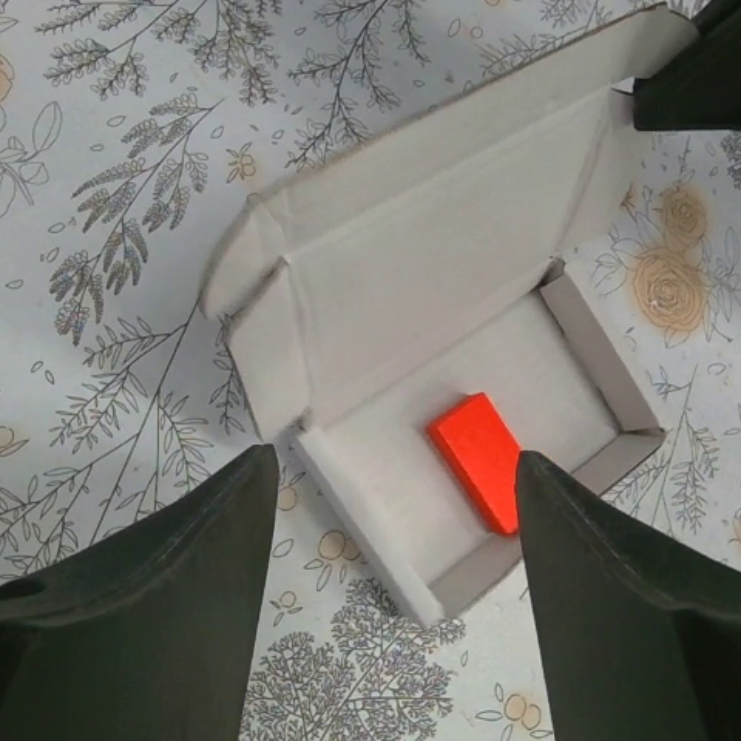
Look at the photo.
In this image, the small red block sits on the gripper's right.
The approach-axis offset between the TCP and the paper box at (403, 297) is 8.2 cm.
